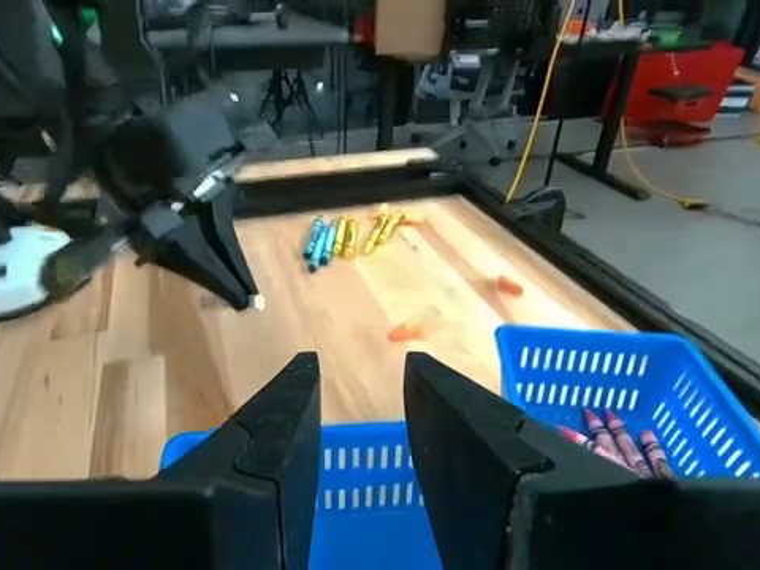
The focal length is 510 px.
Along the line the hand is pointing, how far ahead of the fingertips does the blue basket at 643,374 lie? roughly 170 millimeters
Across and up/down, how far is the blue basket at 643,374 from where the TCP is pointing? 182 millimeters to the right; 102 millimeters down
